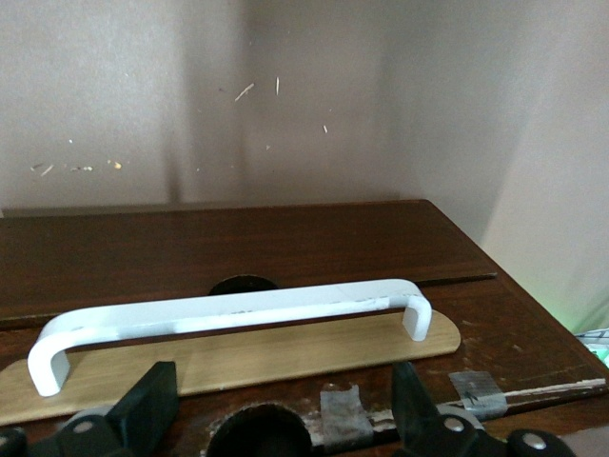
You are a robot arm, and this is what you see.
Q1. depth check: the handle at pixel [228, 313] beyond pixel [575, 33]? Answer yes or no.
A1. no

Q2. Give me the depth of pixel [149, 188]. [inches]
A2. approx. 10.6 in

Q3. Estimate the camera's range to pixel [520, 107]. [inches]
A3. approx. 12.0 in

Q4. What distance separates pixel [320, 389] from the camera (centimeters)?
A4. approx. 15.4 cm

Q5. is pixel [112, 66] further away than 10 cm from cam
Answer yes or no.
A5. yes

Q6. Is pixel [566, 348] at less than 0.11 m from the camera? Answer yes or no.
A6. no

